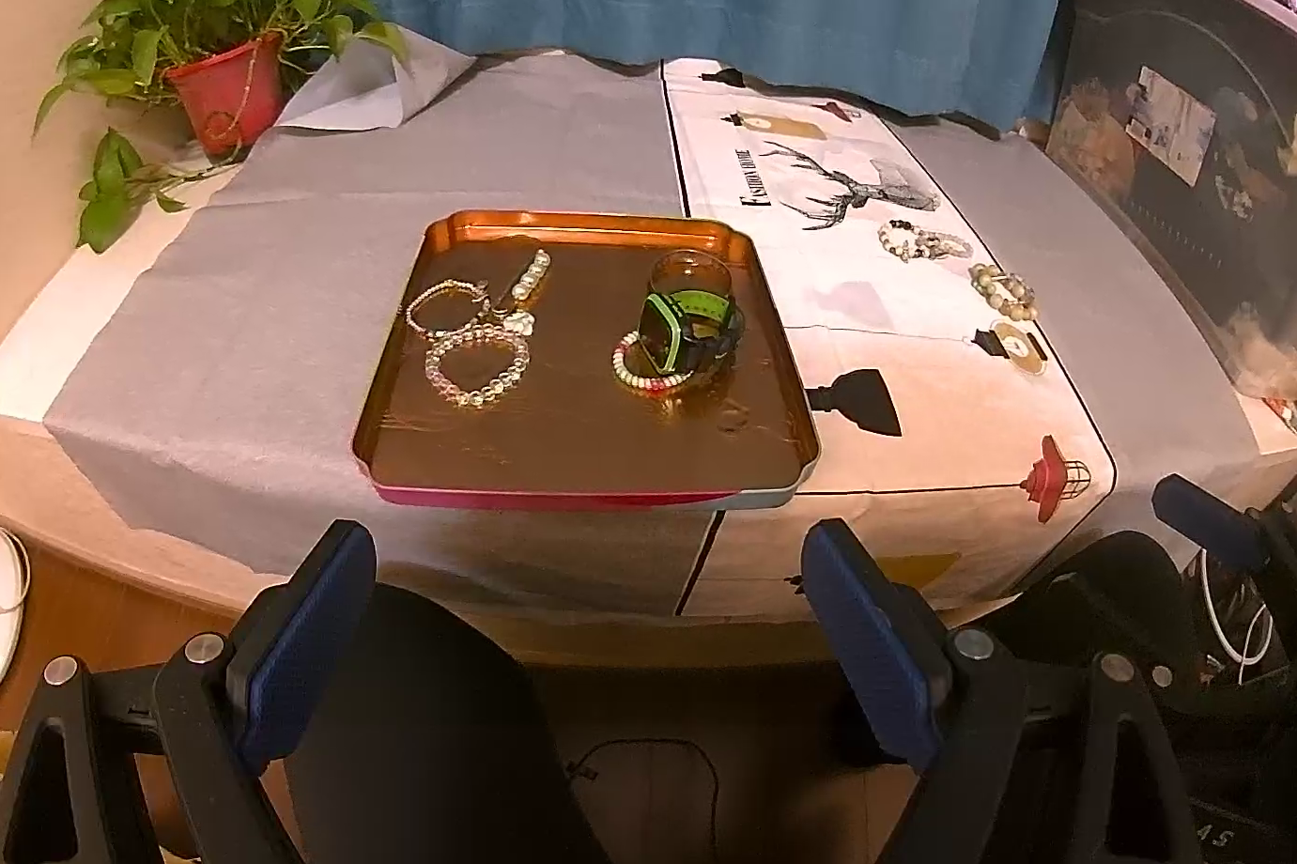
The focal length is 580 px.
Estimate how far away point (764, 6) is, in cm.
64.5
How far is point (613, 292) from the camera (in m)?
0.41
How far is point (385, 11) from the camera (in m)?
0.66
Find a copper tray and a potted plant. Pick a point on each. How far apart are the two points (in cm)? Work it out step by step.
Copper tray: pixel (568, 439), depth ≈ 32.0 cm
Potted plant: pixel (228, 20), depth ≈ 48.6 cm
Difference in the image plane ≈ 59.8 cm
Depth difference = 48.6 − 32.0 = 16.6 cm
Distance = √(difference in the image plane² + depth difference²) = √(59.8² + 16.6²) = 62.1 cm
